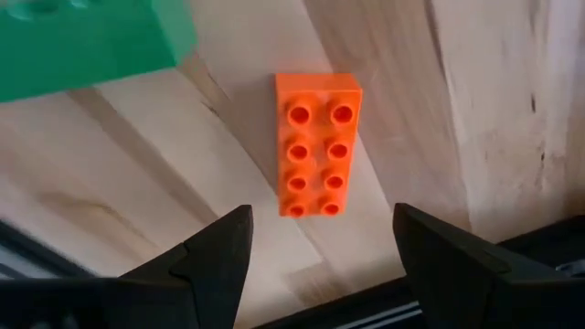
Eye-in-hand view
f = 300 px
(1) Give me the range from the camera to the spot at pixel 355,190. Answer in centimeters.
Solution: approx. 17.1 cm
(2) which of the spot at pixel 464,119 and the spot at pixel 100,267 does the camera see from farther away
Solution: the spot at pixel 100,267
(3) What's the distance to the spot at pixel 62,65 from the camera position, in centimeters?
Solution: approx. 8.8 cm
